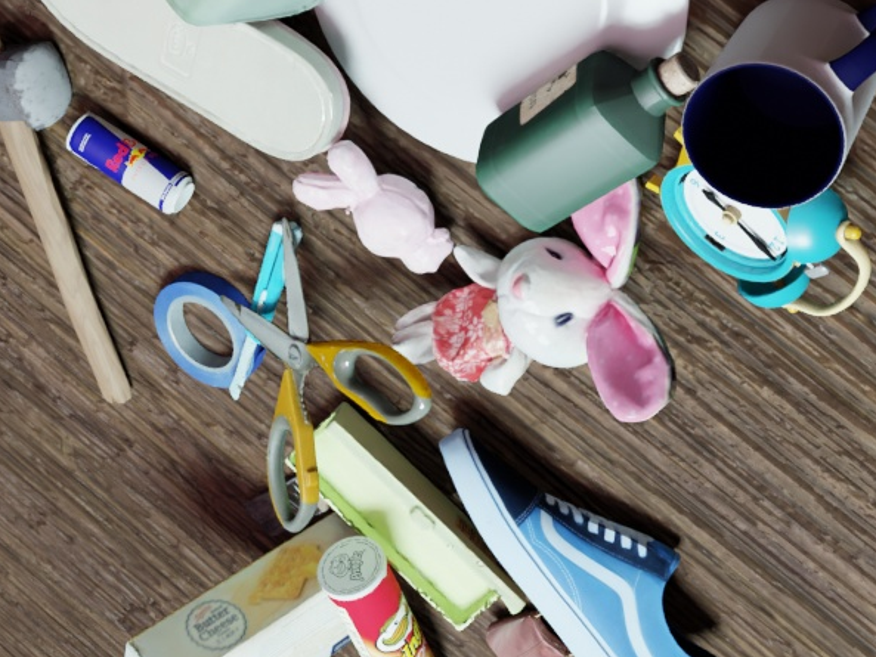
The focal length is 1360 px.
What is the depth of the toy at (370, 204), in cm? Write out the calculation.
Edge pixels: (301, 174), (437, 270)
Real size across the view ≈ 10.7 cm
Size in pixels = √((437 - 301)² + (270 - 174)²) = 166 px
Depth = focal length × real size / size in pixels = 1360 × 10.7 / 166 = 87.7 cm
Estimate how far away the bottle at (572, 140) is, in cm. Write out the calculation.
Edge pixels: (486, 196), (682, 67)
Real size across the view ≈ 13.1 cm
Size in pixels = √((682 - 486)² + (196 - 67)²) = 235 px
Depth = focal length × real size / size in pixels = 1360 × 13.1 / 235 = 75.8 cm
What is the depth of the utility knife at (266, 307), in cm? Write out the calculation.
Edge pixels: (284, 219), (235, 400)
Real size across the view ≈ 13.6 cm
Size in pixels = √((284 - 235)² + (400 - 219)²) = 188 px
Depth = focal length × real size / size in pixels = 1360 × 13.6 / 188 = 98.4 cm
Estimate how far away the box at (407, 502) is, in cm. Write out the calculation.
Edge pixels: (321, 422), (517, 611)
Real size across the view ≈ 19.9 cm
Size in pixels = √((517 - 321)² + (611 - 422)²) = 272 px
Depth = focal length × real size / size in pixels = 1360 × 19.9 / 272 = 99.5 cm
